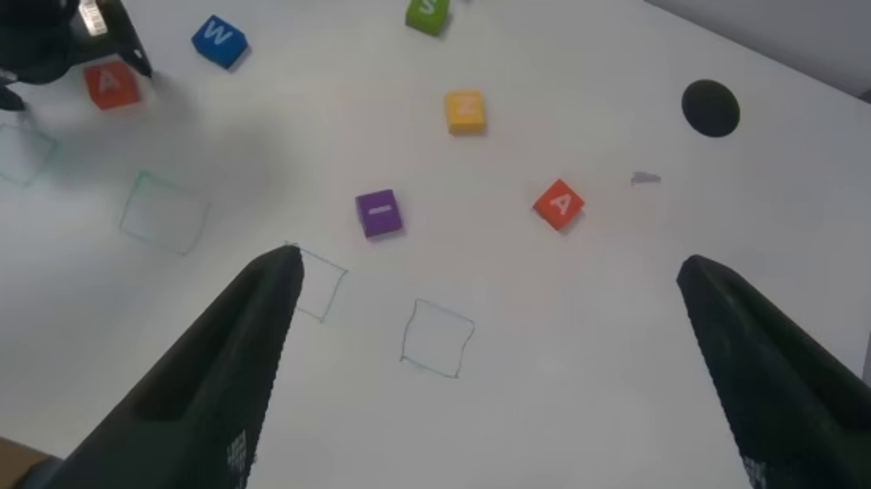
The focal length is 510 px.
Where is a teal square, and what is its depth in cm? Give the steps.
Location: (21, 149)
Edges: (5, 179), (29, 129)
Size in the image = sqrt((29 - 5)^2 + (179 - 129)^2) = 55 px
Physical size ≈ 4.2 cm
Depth = focal length * physical size / size in the image = 510 * 4.2 / 55 = 38.9 cm
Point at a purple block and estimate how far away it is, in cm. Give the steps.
Location: (376, 204)
Edges: (374, 192), (384, 232)
Size in the image = sqrt((384 - 374)^2 + (232 - 192)^2) = 41 px
Physical size ≈ 3.2 cm
Depth = focal length * physical size / size in the image = 510 * 3.2 / 41 = 39.8 cm
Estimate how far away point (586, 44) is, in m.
0.472
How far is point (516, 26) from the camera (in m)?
0.465
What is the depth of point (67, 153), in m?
0.387
